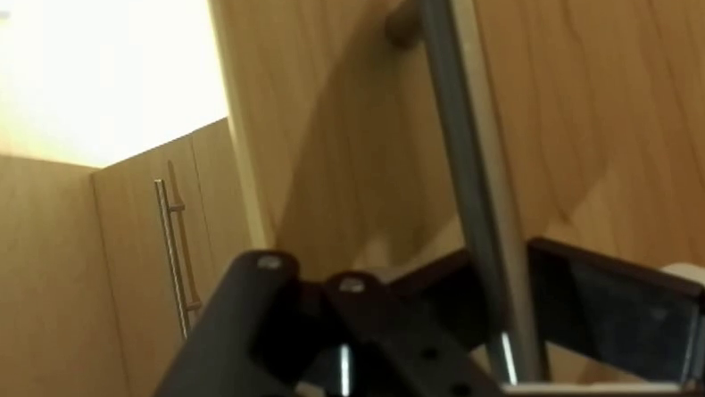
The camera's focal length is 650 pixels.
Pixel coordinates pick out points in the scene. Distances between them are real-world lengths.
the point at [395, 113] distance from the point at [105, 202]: 94.4 cm
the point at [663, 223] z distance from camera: 18.9 cm
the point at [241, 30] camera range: 15.8 cm
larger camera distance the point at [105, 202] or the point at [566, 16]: The point at [105, 202]
